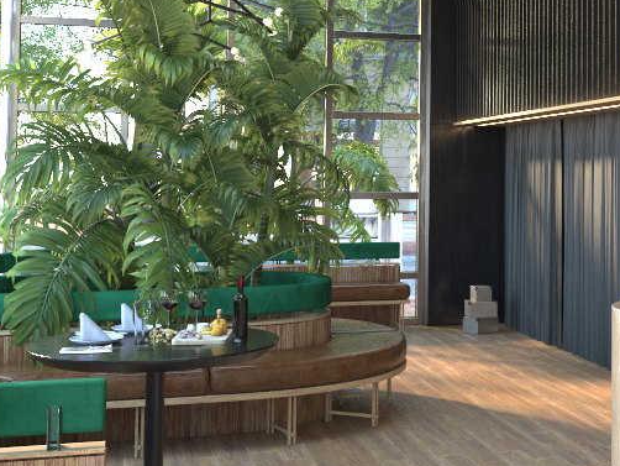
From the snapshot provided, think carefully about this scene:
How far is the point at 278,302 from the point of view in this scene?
22.3 feet

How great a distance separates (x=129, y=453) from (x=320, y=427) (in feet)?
3.71

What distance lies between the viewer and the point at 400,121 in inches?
443

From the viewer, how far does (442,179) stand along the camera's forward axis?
11103mm

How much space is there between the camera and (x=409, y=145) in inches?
443

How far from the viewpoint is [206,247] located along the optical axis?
23.5 feet

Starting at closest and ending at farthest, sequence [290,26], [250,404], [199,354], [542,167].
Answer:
1. [199,354]
2. [250,404]
3. [290,26]
4. [542,167]

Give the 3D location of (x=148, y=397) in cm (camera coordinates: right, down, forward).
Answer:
(-70, 73, 526)

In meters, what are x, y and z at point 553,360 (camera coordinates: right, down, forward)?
(2.00, 1.06, 8.98)

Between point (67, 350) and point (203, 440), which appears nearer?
point (67, 350)

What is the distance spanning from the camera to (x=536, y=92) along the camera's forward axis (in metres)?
8.78

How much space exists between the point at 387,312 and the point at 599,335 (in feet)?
9.64

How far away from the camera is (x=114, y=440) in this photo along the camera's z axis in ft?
21.8

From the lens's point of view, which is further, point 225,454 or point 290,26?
point 290,26

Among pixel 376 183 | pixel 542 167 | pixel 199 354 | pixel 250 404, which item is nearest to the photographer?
pixel 199 354

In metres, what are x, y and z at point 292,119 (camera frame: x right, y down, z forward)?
(-0.12, -0.75, 7.30)

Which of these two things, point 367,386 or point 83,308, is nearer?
point 83,308

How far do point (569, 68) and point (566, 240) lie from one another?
1839 mm

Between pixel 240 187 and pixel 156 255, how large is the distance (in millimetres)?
1135

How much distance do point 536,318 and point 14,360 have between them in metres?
5.06

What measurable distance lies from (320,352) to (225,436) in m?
0.71

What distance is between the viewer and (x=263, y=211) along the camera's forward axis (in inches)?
266

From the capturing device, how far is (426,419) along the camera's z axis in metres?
6.94
